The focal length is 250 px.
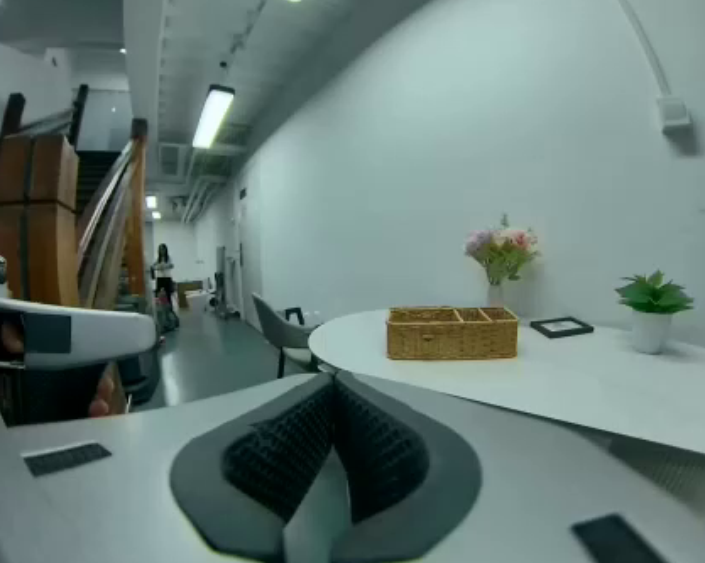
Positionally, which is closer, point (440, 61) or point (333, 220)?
point (440, 61)

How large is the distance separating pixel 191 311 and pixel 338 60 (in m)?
4.57

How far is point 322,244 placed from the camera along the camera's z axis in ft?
5.88

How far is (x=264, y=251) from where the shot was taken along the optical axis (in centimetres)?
271.4

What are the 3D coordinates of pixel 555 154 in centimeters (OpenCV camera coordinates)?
(68.1, -39.2, 66.7)

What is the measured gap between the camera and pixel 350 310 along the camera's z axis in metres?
1.61

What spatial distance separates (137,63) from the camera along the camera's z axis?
1.10m

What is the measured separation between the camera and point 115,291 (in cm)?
136.6

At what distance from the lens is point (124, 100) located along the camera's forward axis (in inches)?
85.26

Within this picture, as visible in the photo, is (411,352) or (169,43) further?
(169,43)

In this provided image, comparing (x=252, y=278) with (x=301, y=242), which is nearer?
(x=301, y=242)

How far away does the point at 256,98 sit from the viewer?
7.469 ft

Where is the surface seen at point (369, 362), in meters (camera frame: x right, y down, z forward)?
(0.042, 0.196, 0.616)

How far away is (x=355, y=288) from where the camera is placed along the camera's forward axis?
1.55 m

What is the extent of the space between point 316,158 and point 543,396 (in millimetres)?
1851

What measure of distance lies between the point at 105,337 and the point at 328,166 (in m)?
1.74

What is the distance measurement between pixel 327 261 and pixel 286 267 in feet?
2.21

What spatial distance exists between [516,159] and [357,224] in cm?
90.8

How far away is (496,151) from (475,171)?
0.362ft

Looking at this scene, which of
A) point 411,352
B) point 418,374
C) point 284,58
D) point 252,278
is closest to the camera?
point 418,374

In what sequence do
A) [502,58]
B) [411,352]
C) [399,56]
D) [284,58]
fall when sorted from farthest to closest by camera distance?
[284,58], [399,56], [502,58], [411,352]

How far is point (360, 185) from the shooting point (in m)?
1.41

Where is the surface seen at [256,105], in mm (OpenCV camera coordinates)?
(-1102, -2015, 2410)
